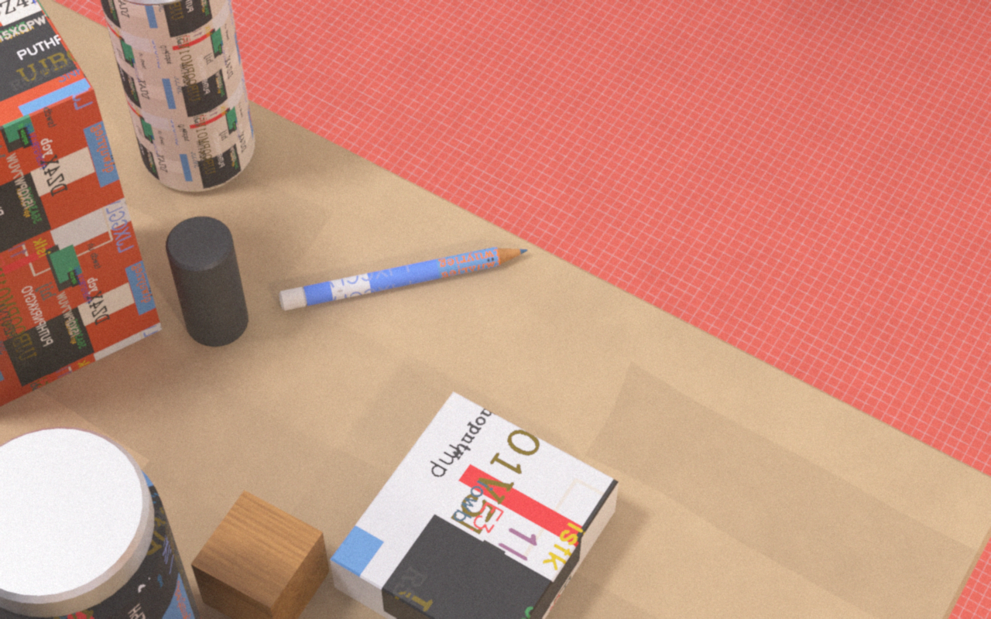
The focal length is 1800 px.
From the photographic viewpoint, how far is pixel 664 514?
0.74 meters

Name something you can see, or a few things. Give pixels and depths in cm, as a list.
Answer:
- block (261, 562): 69.2 cm
- cylinder (207, 280): 74.3 cm

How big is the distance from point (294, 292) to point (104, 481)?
20.9cm

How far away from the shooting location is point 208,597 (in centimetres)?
71.3

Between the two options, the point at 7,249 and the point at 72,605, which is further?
the point at 7,249

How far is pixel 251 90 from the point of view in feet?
6.48

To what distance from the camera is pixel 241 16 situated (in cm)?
203.4

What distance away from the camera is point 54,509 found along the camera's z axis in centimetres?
59.3

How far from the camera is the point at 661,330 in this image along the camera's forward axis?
0.79 m

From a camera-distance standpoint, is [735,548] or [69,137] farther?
[735,548]

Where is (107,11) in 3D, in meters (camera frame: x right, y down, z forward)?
(-0.160, -0.122, 0.742)

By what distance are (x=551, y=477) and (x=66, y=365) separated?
0.712 feet

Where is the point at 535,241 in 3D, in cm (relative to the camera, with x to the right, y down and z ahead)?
(4.1, -7.1, 186.8)

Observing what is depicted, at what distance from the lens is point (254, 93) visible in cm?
197.4

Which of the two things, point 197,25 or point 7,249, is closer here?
point 7,249

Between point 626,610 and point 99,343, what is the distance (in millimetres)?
252

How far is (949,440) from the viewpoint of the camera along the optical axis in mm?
1743

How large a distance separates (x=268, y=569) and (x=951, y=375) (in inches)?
47.92
